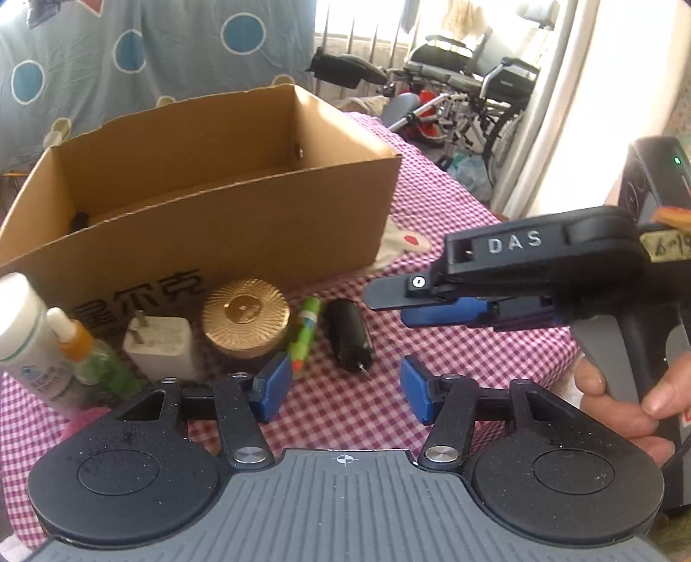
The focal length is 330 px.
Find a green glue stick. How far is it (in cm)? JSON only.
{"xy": [298, 350], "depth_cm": 20.6}
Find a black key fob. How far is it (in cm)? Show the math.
Pixel: (346, 330)
Opposite edges: (330, 343), (367, 331)
Apparent size = sqrt((367 - 330)^2 + (343 - 331)^2) = 39 px
Real size ≈ 2.7 cm
Distance from the camera = focal length * real size / apparent size = 330 * 2.7 / 39 = 22.8 cm
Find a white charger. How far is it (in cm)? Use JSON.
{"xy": [159, 344], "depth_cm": 15.9}
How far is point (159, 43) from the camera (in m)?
0.882
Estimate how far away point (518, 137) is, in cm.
100.3
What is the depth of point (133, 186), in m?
0.294
